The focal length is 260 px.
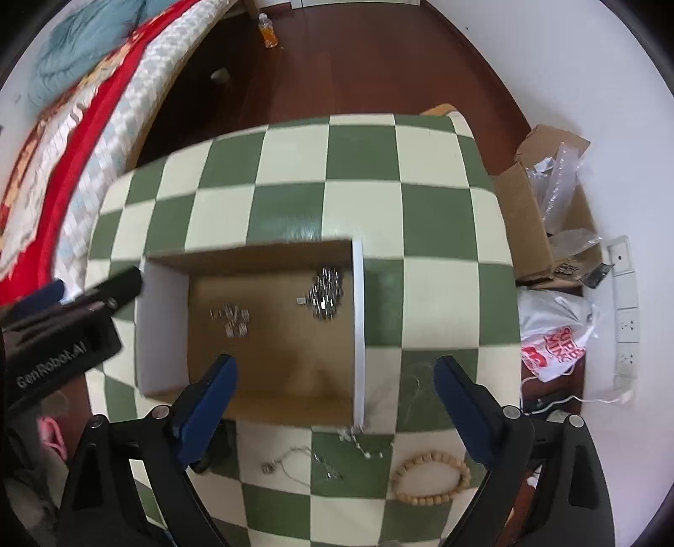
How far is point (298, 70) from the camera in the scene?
84.1 centimetres

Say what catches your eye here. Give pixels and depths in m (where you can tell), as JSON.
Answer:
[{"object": "open cardboard box", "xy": [269, 379], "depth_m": 0.218}, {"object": "wooden bead bracelet", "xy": [431, 478]}, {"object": "green-and-cream checkered table", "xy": [438, 295], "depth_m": 0.218}, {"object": "white bag", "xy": [556, 337]}]

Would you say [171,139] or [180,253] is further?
[171,139]

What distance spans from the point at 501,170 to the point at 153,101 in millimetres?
1057

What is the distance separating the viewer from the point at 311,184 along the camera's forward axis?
245mm

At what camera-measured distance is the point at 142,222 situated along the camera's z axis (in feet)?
0.86

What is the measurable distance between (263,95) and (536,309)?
3.936ft

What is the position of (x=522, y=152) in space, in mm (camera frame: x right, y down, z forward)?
(488, -348, 479)

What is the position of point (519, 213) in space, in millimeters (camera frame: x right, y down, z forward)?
(458, -181, 508)

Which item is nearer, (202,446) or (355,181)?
(202,446)

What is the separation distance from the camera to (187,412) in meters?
0.07

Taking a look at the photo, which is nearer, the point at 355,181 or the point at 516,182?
the point at 355,181

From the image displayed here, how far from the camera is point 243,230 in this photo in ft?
0.80

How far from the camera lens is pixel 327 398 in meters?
0.21

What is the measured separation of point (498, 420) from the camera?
0.06 meters

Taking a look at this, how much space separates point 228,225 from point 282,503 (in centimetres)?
29.9

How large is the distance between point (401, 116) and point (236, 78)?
1137 mm

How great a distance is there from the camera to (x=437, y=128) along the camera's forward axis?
0.806 feet
